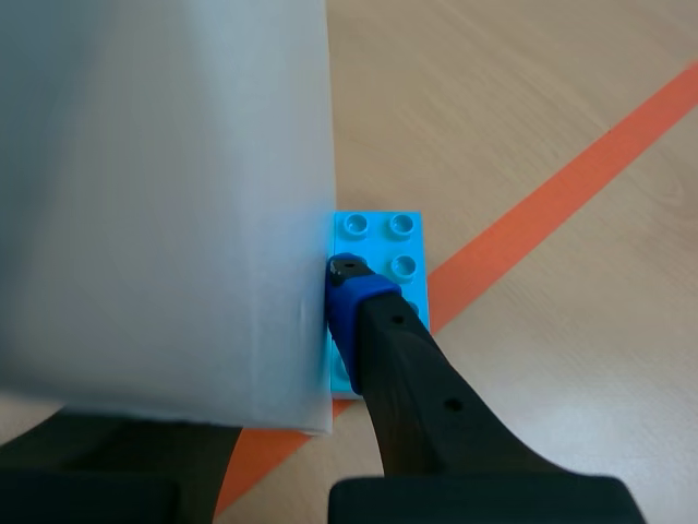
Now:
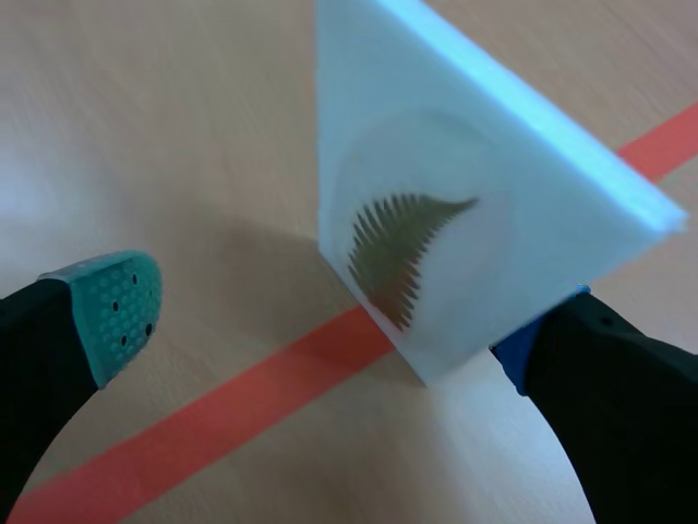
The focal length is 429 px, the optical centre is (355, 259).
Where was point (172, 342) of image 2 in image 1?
hidden
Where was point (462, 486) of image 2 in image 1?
out of view
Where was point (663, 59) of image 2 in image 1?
[565, 106]
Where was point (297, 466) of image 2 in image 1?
out of view
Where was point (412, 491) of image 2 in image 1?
out of view
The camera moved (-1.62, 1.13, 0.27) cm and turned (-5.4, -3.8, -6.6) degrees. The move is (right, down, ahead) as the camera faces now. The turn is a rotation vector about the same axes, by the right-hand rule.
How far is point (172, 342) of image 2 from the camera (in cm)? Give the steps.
Match in image 1: hidden, so can't triangulate
Depth ≈ 15.2 cm
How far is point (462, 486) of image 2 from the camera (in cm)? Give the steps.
Match in image 1: out of view, so can't triangulate
Depth ≈ 14.2 cm
